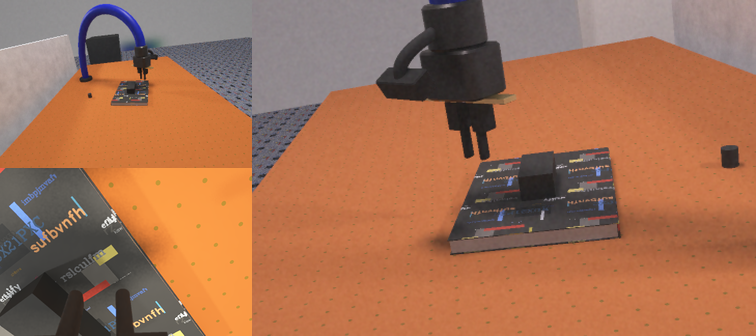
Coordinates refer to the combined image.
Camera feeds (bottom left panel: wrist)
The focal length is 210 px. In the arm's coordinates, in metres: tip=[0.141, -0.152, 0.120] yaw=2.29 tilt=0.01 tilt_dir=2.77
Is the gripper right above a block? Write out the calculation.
Block: pixel (44, 319)
Where the gripper would land: (103, 257)
Gap right in the picture ~ -0.042 m
Gap up in the picture ~ -0.033 m
Picture right, in the arm's axes = (cos(yaw), sin(yaw)) = (cos(2.29), sin(2.29)) = (-0.659, 0.752)
Picture up, in the arm's axes = (-sin(yaw), cos(yaw)) = (-0.752, -0.659)
Move = gap right * picture right + gap up * picture up = -0.042 * (-0.659, 0.752) + (-0.033) * (-0.752, -0.659) = (0.052, -0.010) m
New position = tip + move = (0.141, -0.152) + (0.052, -0.010) = (0.193, -0.162) m
Length of the move = sqrt(0.052**2 + (-0.010)**2) = 0.053 m
Lined up (within 0.02 m)? 0.053 >= 0.02, so no
